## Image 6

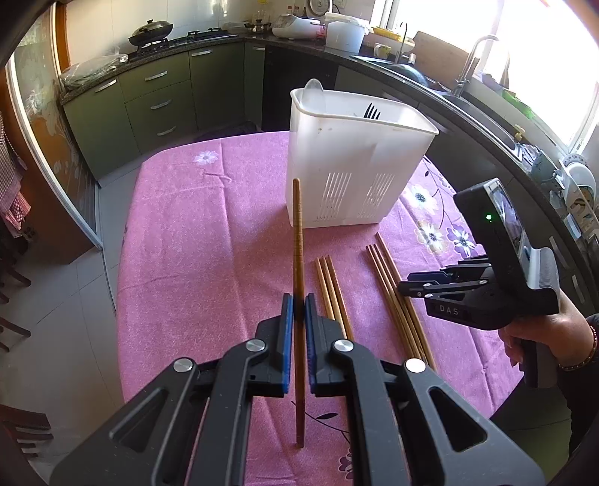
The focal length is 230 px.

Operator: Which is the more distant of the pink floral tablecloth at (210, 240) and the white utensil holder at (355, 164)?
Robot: pink floral tablecloth
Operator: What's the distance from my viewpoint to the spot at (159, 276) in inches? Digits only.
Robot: 9.1
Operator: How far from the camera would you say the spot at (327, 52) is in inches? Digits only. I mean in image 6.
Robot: 29.5
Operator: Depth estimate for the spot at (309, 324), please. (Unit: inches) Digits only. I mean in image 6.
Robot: 3.8
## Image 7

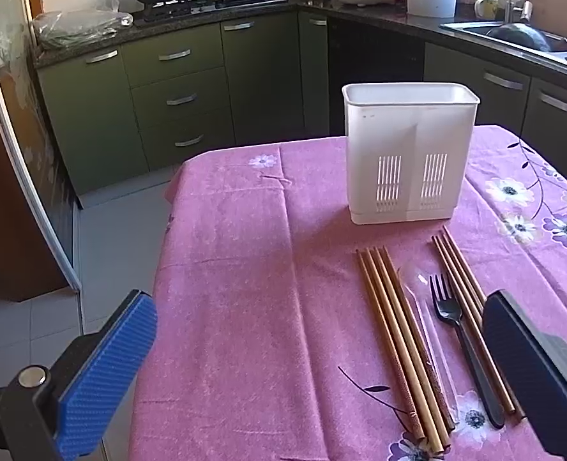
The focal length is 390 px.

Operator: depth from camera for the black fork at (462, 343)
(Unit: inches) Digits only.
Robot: 12.7
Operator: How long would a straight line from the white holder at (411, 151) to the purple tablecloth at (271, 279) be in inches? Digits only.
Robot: 7.9
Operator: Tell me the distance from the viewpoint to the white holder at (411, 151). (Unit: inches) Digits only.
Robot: 15.7
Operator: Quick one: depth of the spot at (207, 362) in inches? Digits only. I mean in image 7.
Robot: 13.3
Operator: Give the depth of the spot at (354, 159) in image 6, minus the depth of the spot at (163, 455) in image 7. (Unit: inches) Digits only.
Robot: -2.8
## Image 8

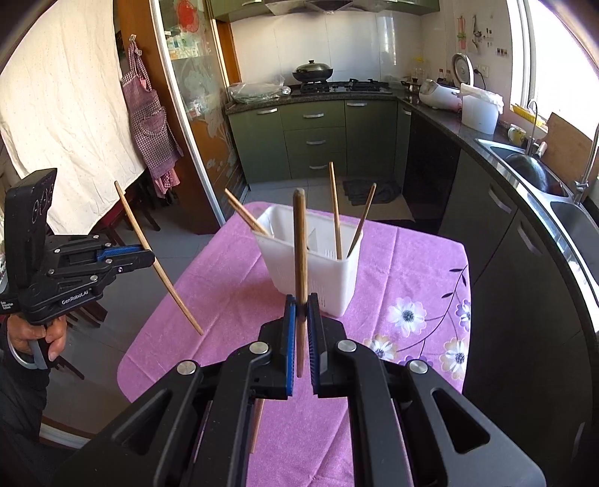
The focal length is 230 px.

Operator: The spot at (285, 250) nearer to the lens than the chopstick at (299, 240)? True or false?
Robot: false
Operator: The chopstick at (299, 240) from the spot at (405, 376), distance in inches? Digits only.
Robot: 2.9
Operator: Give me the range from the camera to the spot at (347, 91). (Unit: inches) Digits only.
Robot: 54.3
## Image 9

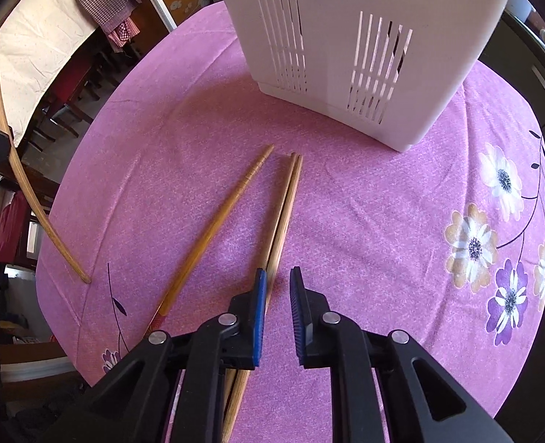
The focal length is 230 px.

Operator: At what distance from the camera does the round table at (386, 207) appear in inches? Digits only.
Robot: 5.2
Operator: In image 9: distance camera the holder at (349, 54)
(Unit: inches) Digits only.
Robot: 3.4
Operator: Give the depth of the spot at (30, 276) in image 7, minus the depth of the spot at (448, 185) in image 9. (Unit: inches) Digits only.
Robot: 45.8
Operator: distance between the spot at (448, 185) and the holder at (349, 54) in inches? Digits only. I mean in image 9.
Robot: 4.6
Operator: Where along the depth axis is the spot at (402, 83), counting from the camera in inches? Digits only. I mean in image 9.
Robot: 3.3
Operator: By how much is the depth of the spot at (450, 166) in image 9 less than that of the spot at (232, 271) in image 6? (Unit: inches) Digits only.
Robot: 4.6
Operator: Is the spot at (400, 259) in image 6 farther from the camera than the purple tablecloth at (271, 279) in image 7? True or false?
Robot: false
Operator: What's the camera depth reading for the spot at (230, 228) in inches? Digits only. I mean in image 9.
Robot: 5.7
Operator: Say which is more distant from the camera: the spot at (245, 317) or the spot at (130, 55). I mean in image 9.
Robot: spot at (130, 55)
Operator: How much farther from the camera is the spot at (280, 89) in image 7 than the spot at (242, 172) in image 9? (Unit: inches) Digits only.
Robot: 69.8
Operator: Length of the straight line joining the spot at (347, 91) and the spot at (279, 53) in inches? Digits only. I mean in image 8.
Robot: 30.7
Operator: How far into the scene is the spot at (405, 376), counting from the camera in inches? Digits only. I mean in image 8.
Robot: 2.5
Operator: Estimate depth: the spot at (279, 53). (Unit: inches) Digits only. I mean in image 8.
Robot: 58.8
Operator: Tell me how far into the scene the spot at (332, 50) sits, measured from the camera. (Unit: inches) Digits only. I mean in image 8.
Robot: 57.1
